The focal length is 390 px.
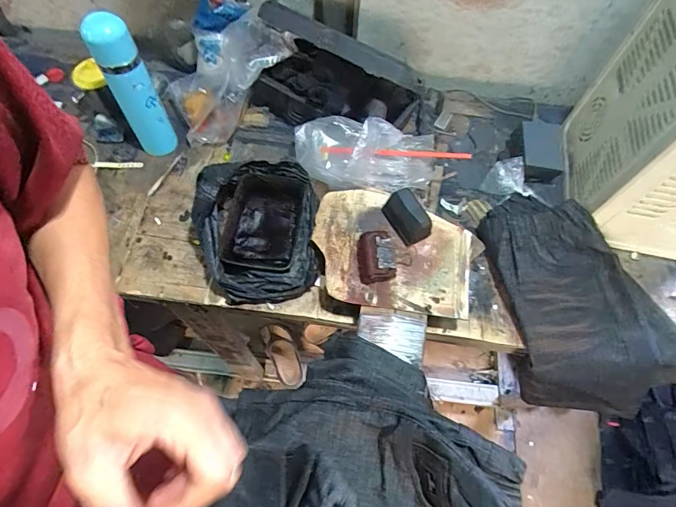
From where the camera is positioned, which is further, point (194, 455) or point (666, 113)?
point (666, 113)

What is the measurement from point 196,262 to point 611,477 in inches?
57.81

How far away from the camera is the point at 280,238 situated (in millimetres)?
646

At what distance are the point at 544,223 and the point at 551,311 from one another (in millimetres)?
141

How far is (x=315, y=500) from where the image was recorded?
284 mm

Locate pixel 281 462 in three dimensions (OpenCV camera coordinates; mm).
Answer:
(-54, 203, 376)

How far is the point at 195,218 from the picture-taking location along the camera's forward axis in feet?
1.92

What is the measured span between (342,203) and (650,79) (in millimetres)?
483

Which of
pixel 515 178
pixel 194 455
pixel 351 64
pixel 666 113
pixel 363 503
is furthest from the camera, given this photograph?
pixel 515 178

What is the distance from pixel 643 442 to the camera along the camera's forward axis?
1.22 m

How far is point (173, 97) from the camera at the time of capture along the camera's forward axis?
2.469 ft

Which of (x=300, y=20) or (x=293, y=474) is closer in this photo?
(x=293, y=474)

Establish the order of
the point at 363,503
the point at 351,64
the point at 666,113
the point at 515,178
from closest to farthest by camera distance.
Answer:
the point at 363,503 → the point at 666,113 → the point at 351,64 → the point at 515,178

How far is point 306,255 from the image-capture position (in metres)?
0.62

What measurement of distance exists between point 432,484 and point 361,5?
2.790ft

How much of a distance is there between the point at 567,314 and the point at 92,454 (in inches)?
24.76

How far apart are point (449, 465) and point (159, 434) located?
0.28 meters

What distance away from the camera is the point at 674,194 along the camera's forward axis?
0.57m

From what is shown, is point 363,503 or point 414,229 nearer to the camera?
point 363,503

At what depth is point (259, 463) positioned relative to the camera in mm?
387

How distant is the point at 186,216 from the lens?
686mm

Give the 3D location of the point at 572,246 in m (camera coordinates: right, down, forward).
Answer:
(0.378, -0.012, 0.628)

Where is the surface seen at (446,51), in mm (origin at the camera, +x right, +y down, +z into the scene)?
(231, -430, 841)
